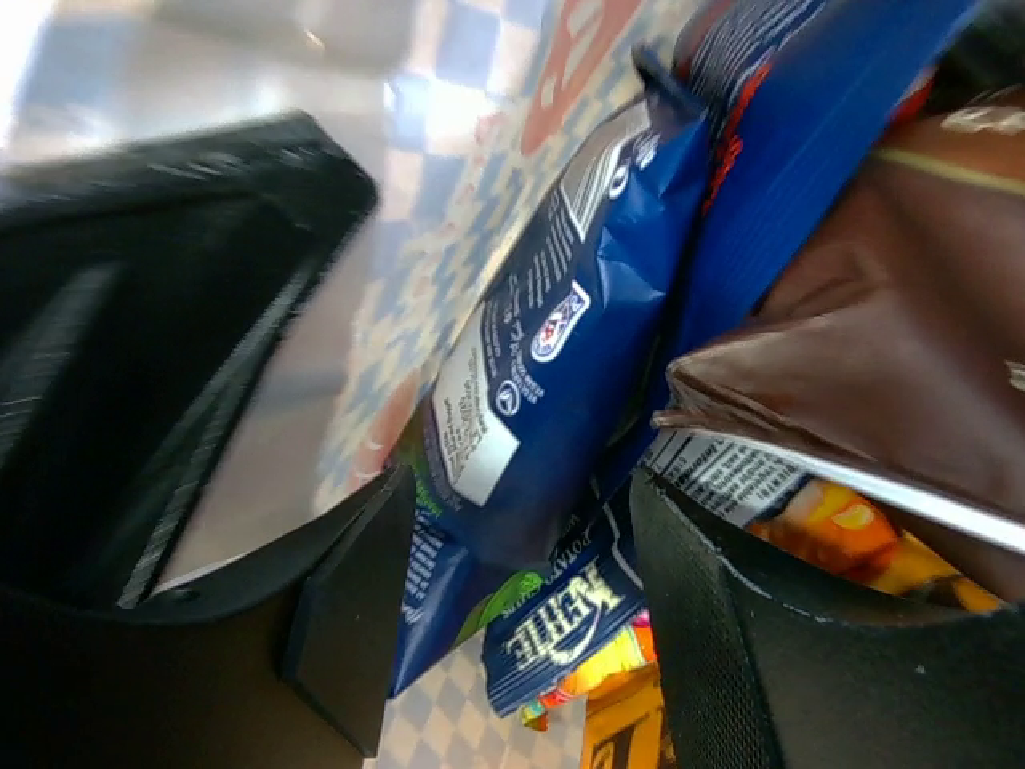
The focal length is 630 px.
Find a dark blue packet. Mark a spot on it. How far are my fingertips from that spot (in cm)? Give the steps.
Where the fingertips would meet: at (519, 470), depth ≈ 14.9 cm
Dark blue packet: at (553, 628), depth ≈ 16.5 cm
Ahead = object depth - fingertip depth = 16.5 - 14.9 = 1.6 cm
Right of the fingertips ≈ 0.9 cm
Down from the fingertips ≈ 4.4 cm
Distance = √(ahead² + right² + down²) = √(1.6² + 0.9² + 4.4²) = 4.8 cm
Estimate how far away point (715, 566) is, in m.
0.086
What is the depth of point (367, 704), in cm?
10.6
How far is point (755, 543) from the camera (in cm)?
9.6
